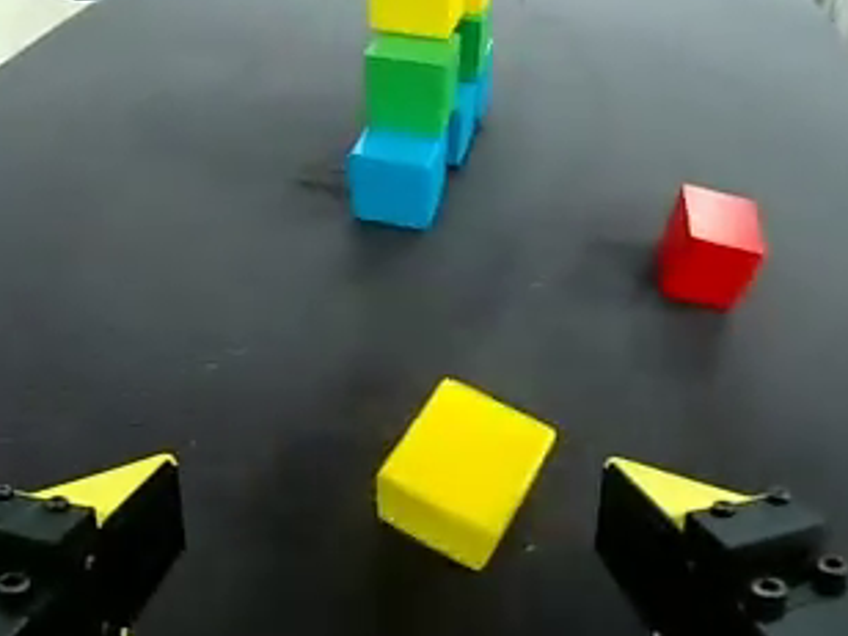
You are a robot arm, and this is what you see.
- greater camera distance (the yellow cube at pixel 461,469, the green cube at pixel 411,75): The green cube
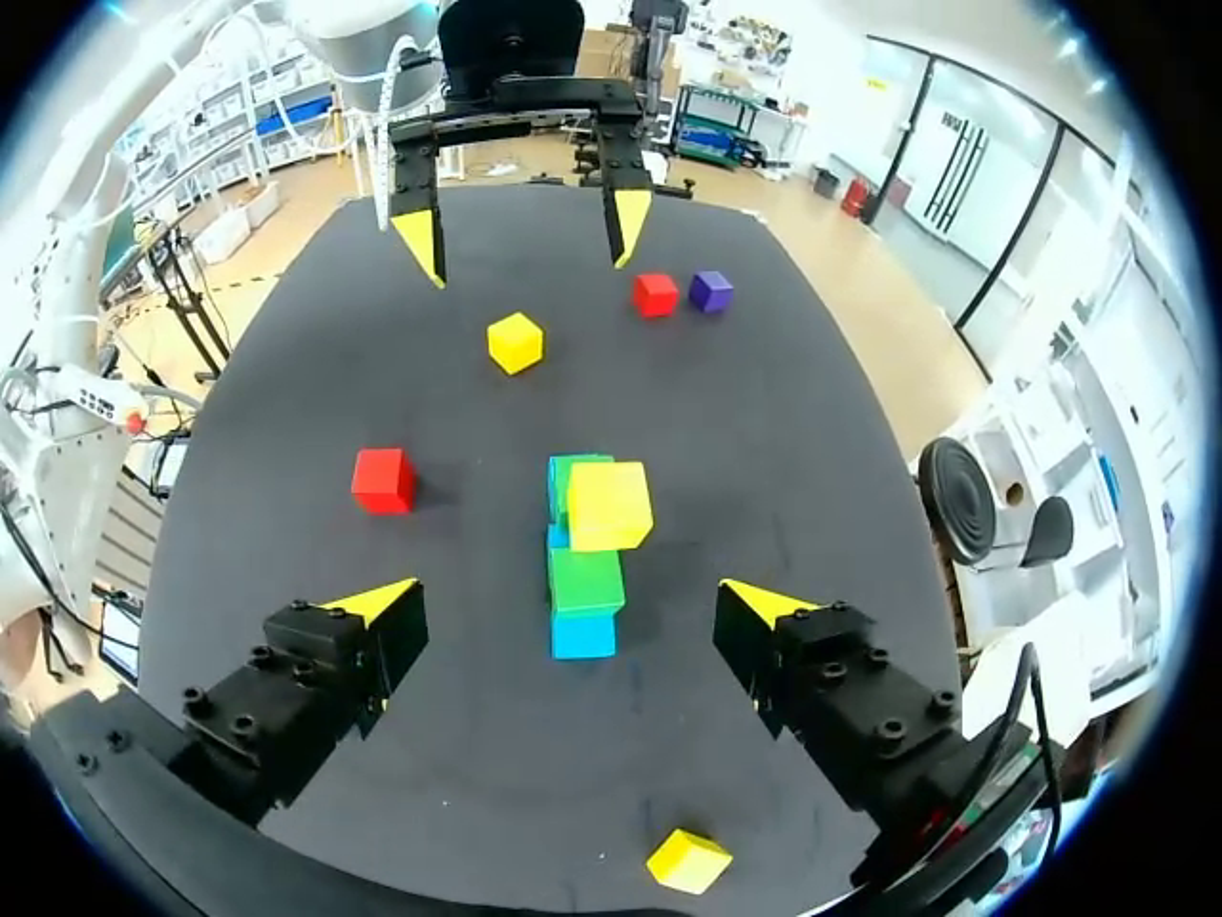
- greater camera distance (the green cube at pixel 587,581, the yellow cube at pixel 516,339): The yellow cube
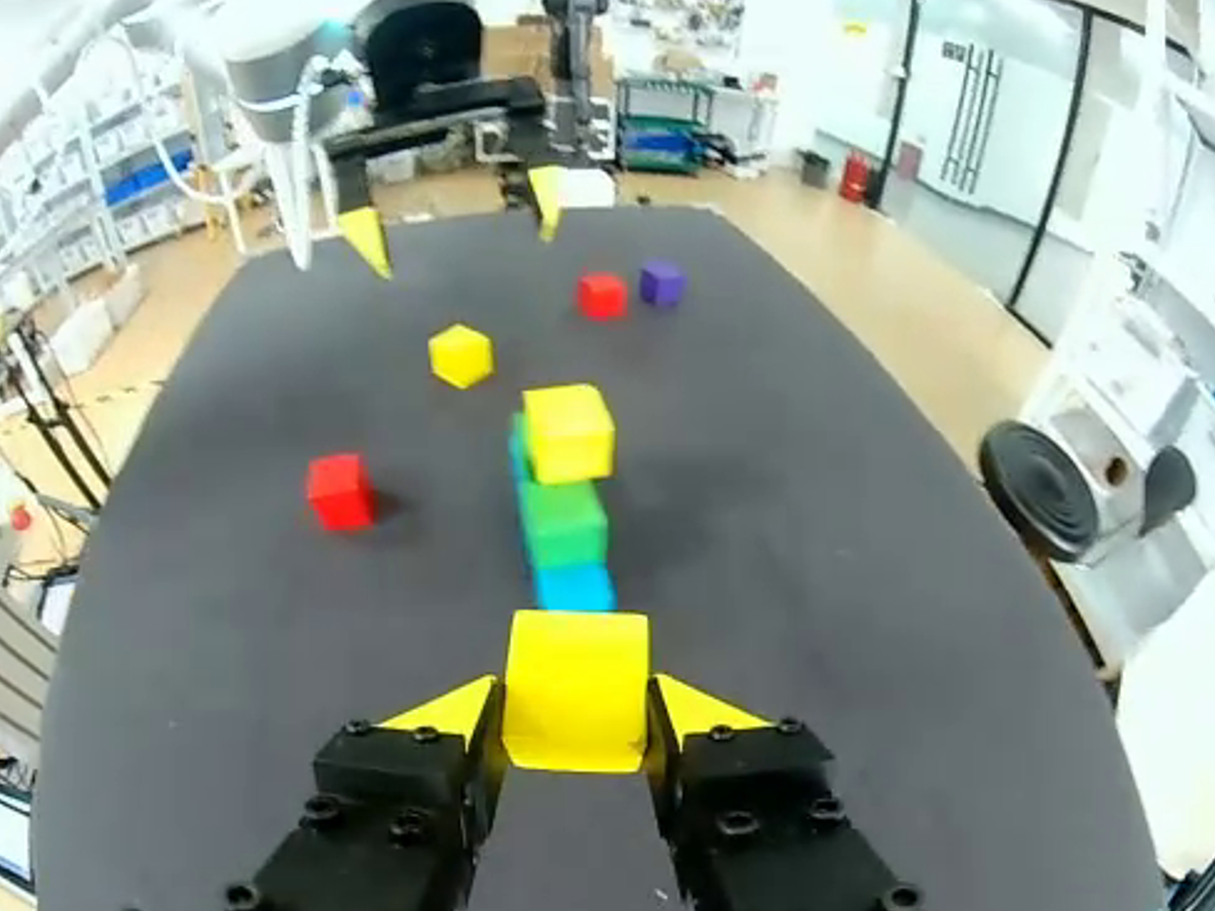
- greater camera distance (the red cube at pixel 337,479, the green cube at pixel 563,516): The red cube
